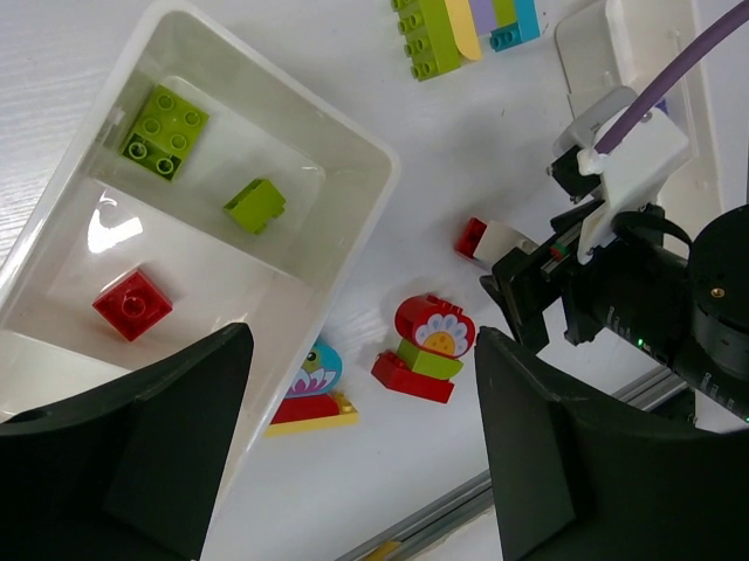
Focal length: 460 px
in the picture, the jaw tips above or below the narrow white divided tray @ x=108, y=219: Below.
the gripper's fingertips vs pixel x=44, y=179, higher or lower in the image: Lower.
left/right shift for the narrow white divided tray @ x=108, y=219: Left 0.159 metres.
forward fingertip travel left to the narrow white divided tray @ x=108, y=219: 0.126 metres.
